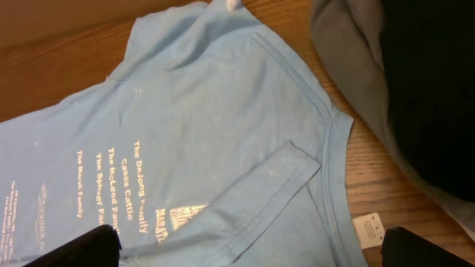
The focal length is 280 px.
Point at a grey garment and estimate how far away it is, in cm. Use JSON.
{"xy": [355, 73], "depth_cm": 23.6}
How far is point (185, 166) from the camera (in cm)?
32.1
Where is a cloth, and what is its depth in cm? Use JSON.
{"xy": [188, 155], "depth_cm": 32.3}
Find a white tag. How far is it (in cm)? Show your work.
Location: (367, 223)
Edge pixels: (365, 214), (374, 245)
Size in pixels = √((374 - 365)² + (245 - 214)²) = 32 px
True size ≈ 2.6 cm
Distance from the camera = focal length × true size / size in pixels = 280 × 2.6 / 32 = 22.8 cm
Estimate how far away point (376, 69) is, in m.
0.216
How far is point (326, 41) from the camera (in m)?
0.269
